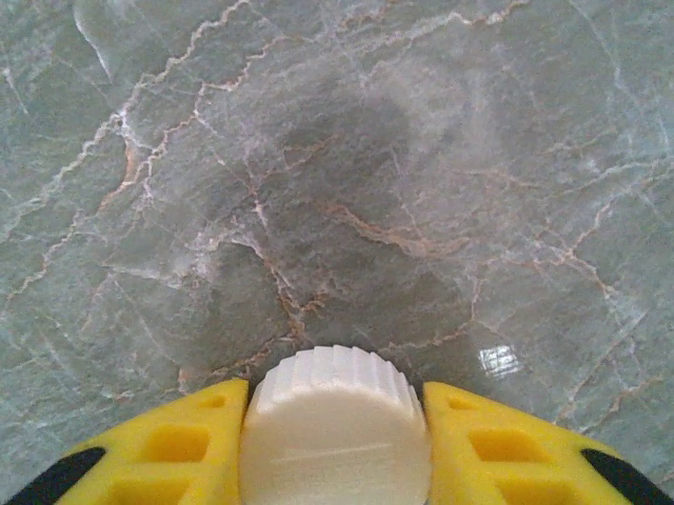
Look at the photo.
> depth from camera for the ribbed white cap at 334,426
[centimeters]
7.8 centimeters
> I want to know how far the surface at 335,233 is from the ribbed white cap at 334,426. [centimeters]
3.9 centimeters
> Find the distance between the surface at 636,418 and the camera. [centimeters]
9.9 centimeters
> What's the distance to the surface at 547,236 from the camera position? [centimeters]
8.9 centimeters
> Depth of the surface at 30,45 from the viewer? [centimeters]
7.9 centimeters
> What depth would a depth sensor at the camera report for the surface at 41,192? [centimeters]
8.5 centimeters
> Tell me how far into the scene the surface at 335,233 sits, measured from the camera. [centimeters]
8.8 centimeters
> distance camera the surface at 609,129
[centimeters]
8.4 centimeters
